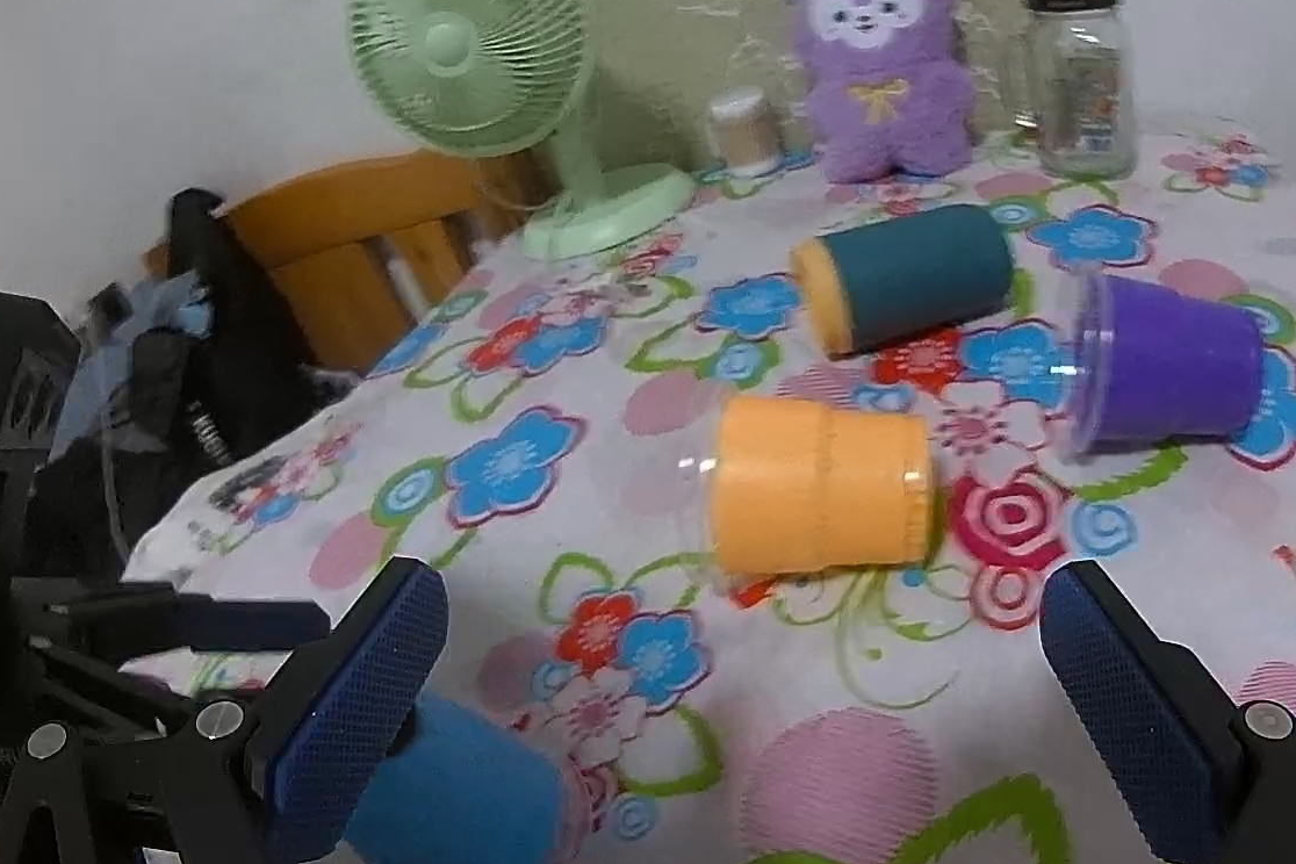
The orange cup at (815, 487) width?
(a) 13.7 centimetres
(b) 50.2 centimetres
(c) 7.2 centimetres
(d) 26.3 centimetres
c
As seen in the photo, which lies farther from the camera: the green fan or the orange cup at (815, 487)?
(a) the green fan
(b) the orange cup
a
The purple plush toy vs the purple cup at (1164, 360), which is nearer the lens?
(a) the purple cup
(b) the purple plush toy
a
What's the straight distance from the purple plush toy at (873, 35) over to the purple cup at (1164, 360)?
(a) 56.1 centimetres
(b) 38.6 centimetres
b
